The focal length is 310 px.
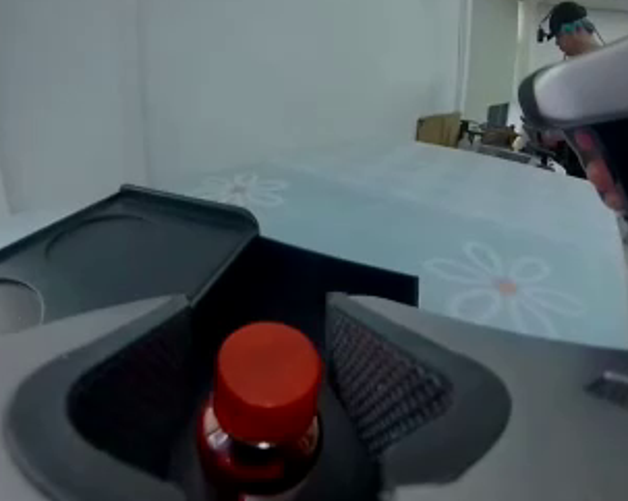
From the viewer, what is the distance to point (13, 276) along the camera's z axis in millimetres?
146

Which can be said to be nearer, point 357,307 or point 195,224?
point 357,307

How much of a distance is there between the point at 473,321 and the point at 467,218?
211 mm

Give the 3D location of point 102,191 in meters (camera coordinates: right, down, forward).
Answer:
(-0.422, -0.097, 0.534)

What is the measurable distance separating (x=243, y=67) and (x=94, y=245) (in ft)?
2.050

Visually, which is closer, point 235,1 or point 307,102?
point 235,1

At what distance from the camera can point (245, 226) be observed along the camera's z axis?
0.762 feet

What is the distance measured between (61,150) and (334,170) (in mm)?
522

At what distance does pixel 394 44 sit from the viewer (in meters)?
1.071

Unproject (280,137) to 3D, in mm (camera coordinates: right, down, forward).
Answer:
(-88, -311, 828)

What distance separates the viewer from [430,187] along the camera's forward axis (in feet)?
1.734

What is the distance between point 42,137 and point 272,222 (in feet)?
1.477

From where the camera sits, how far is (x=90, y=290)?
15.6cm

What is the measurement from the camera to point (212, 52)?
56.4 centimetres

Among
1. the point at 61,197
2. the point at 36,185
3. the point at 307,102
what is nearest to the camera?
the point at 36,185

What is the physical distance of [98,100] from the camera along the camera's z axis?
1.456 ft

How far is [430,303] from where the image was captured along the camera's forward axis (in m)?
0.285

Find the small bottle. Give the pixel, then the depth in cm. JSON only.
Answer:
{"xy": [264, 419], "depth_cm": 7.5}
